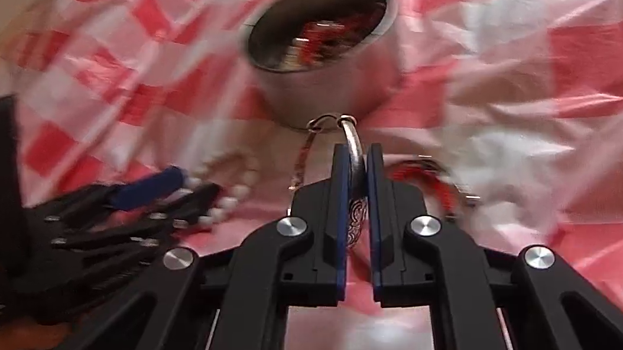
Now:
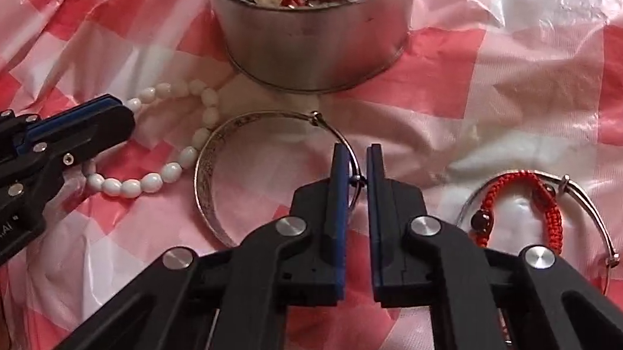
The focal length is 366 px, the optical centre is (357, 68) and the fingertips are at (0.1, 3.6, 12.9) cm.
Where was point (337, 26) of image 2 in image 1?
[339, 76]
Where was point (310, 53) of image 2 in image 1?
[326, 100]
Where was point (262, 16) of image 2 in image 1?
[287, 78]
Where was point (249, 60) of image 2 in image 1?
[287, 115]
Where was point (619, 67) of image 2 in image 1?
[567, 58]
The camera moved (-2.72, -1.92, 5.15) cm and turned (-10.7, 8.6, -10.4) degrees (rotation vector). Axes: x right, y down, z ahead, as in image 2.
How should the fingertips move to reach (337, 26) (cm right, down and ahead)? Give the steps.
Match in image 1: (339, 76)
Lens distortion: small
Corrected for the turn = (339, 76) rotated by (10.7, -8.6, 10.4) degrees = (288, -2)
Disparity in x = 288 − 337 = -49 px
Pixels from centre = 288 − 357 = -69 px
Depth = (focal length × move right − pixels from centre × move ahead) ÷ disparity = (366 × (-2.72) − (-69) × 5.15) ÷ (-49) = (-995.52 − (-355.35)) ÷ (-49) = -640.17 ÷ (-49) = 13.1 cm
Right of the camera = (x − centre x) × depth ÷ focal length = (337 − 357) × 13.1 ÷ 366 = -0.7 cm
Down from the camera = (y − centre y) × depth ÷ focal length = (26 − 68) × 13.1 ÷ 366 = -1.5 cm
From the fingertips = (right, down, depth) − fingertips = (-0.7, -1.5, 13.1) − (0.1, 3.6, 12.9) = (-0.8, -5.1, 0.2) cm
Would closing now pinch that exact spot? no
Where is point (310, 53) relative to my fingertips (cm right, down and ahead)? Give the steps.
Match in image 1: (326, 100)
Lens distortion: small
Corrected for the turn = (326, 100) rotated by (10.7, -8.6, 10.4) degrees = (270, 20)
Disparity in x = 270 − 310 = -40 px
Pixels from centre = 270 − 357 = -87 px
Depth = (focal length × move right − pixels from centre × move ahead) ÷ disparity = (366 × (-2.72) − (-87) × 5.15) ÷ (-40) = (-995.52 − (-448.05)) ÷ (-40) = -547.47 ÷ (-40) = 13.7 cm
Right of the camera = (x − centre x) × depth ÷ focal length = (310 − 357) × 13.7 ÷ 366 = -1.8 cm
Down from the camera = (y − centre y) × depth ÷ focal length = (53 − 68) × 13.7 ÷ 366 = -0.6 cm
From the fingertips = (right, down, depth) − fingertips = (-1.8, -0.6, 13.7) − (0.1, 3.6, 12.9) = (-1.9, -4.2, 0.8) cm
Would closing now pinch that exact spot? no
